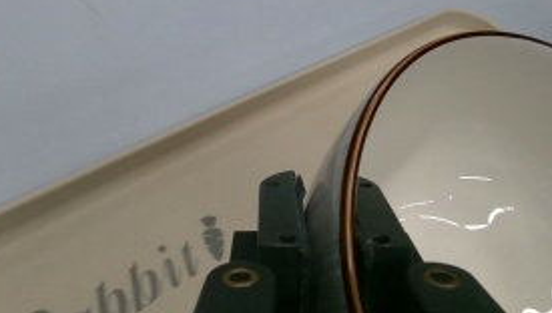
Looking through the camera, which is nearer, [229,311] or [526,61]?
[229,311]

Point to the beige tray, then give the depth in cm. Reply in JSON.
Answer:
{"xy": [97, 213], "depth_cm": 17.4}

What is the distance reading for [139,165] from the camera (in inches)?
7.34

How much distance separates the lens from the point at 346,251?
0.219 feet

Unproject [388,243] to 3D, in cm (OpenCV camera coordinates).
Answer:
(1.7, 1.3, 6.4)

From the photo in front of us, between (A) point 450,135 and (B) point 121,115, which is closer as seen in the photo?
(A) point 450,135

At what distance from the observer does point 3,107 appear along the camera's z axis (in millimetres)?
192

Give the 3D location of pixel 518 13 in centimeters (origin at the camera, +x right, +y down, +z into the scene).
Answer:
(19.2, -11.3, 35.2)

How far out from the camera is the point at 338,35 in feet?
0.92

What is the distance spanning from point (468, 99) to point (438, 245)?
0.160 ft

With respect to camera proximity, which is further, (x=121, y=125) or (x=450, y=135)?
(x=121, y=125)

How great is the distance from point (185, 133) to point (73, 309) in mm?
85

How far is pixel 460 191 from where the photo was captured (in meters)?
0.13

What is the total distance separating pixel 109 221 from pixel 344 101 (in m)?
0.14

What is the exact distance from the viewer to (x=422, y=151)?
122 millimetres

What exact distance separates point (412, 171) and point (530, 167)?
0.03 meters

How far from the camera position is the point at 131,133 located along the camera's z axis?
20.1 cm

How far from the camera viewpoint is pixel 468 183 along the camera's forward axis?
0.12 meters
